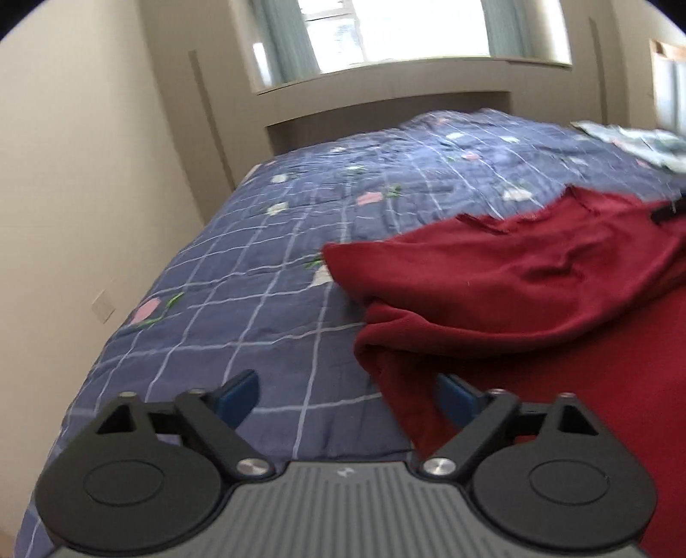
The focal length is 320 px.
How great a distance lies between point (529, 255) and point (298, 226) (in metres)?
0.30

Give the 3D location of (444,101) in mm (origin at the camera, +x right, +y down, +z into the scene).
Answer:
(542, -1070, 1474)

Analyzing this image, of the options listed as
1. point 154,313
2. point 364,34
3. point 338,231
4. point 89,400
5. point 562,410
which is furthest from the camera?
point 364,34

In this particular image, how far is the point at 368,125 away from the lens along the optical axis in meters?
1.63

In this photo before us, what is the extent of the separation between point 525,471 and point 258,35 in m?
2.27

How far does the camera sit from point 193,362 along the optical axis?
23.5 cm

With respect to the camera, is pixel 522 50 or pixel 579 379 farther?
pixel 522 50

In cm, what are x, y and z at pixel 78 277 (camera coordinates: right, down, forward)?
(-94.2, -5.9, 81.6)

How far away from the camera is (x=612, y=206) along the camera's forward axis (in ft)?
0.92

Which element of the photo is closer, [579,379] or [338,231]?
[579,379]

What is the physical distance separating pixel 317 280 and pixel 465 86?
63.86 inches

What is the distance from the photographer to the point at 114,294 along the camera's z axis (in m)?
0.99

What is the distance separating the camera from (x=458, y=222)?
0.32 m

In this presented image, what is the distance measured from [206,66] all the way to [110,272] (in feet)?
3.81

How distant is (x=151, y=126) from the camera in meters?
1.26

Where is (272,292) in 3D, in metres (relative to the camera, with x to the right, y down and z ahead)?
(-0.072, -0.003, 0.303)

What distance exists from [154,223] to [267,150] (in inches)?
27.56

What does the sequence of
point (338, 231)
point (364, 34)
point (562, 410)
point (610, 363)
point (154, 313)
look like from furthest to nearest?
point (364, 34)
point (338, 231)
point (154, 313)
point (610, 363)
point (562, 410)

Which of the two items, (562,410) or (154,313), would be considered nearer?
(562,410)

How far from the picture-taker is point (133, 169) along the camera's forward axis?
1.15m

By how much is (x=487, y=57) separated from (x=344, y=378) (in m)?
1.83

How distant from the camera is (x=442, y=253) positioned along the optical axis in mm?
240

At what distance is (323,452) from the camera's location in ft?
0.52
